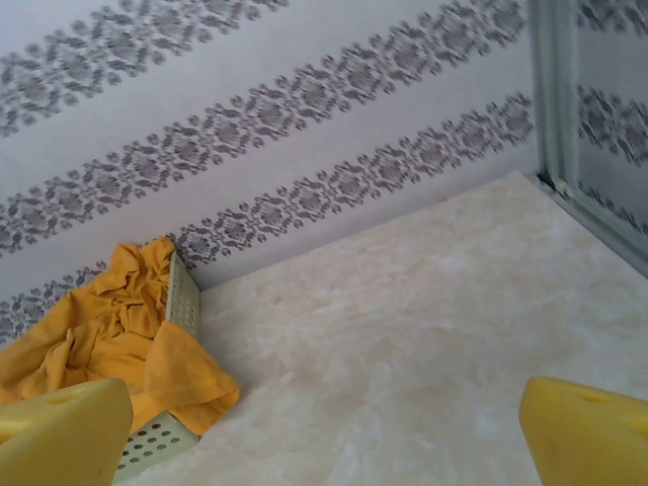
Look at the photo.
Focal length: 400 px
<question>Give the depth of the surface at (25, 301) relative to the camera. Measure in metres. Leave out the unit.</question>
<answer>0.615</answer>
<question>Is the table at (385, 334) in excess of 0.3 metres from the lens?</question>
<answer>yes</answer>
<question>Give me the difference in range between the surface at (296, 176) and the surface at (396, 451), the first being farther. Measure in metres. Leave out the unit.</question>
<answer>0.222</answer>
